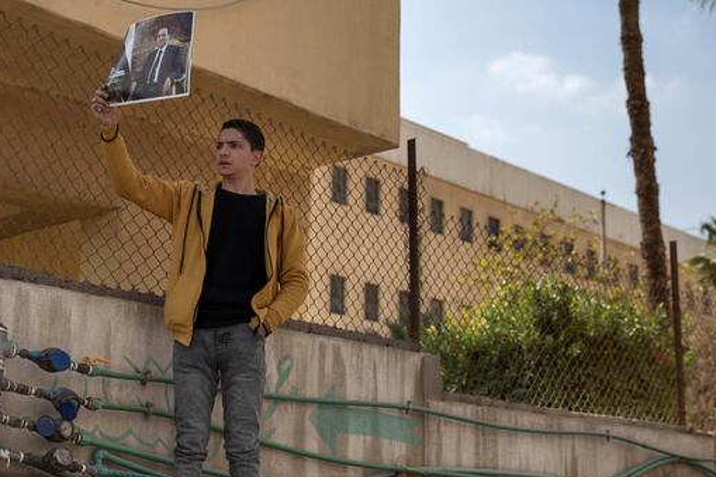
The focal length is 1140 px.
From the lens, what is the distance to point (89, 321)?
502 cm

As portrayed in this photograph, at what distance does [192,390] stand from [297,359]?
3.83 feet

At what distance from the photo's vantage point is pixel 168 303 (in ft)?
16.2

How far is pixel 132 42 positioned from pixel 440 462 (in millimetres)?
3197

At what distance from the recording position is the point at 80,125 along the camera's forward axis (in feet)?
28.3

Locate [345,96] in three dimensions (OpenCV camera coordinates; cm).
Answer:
(-9, -104, 838)

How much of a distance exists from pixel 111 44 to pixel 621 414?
4579 millimetres

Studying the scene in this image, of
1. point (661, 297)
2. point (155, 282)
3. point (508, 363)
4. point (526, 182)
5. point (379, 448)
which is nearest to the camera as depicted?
point (379, 448)

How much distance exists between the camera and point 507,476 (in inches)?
269

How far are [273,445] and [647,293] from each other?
848 centimetres

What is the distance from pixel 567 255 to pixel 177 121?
18.8 ft

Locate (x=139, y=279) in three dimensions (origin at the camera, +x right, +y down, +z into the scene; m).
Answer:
(-1.62, 0.30, 8.40)

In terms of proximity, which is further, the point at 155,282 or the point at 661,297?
the point at 661,297

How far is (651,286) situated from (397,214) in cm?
558

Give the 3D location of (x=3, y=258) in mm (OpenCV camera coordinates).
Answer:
(-3053, 169, 9697)

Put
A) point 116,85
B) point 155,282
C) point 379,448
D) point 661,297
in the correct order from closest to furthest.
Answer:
1. point 116,85
2. point 379,448
3. point 155,282
4. point 661,297

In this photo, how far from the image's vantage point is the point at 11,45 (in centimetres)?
732

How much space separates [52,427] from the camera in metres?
4.51

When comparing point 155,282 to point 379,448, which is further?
point 155,282

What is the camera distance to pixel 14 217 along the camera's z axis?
29.4 ft

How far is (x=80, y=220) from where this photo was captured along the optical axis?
9044mm

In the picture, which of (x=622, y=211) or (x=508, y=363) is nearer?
(x=508, y=363)

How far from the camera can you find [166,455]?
5155mm
